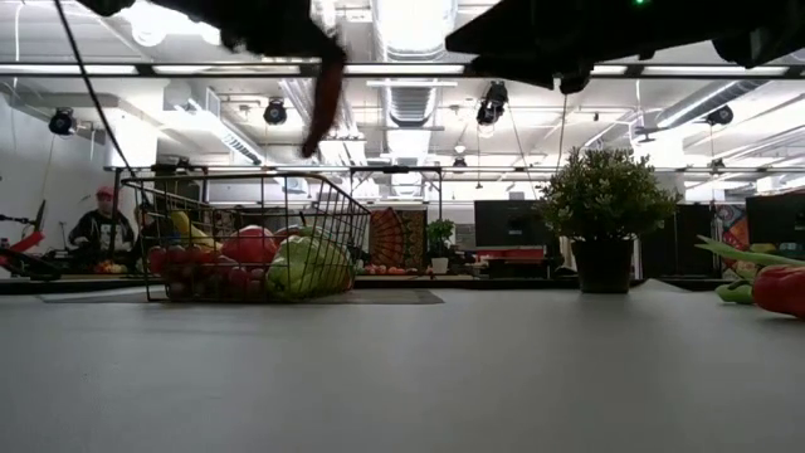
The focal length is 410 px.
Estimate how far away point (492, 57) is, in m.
0.381
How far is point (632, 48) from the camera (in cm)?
29.8
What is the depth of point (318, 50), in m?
0.405
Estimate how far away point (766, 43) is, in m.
0.260
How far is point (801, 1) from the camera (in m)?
0.272
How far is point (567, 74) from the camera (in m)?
0.404
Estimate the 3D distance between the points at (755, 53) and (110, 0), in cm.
50.5
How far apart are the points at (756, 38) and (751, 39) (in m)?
0.010
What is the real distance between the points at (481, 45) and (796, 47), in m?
0.223
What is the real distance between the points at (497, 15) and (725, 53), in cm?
19.3
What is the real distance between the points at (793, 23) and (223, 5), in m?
0.411
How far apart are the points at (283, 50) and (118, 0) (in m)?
0.147
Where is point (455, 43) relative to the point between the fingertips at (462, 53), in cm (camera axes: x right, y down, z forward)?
-1.0, 0.7, -3.7
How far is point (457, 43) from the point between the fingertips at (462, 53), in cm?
3.9
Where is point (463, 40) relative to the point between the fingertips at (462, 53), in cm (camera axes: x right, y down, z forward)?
-0.5, 0.8, -4.1
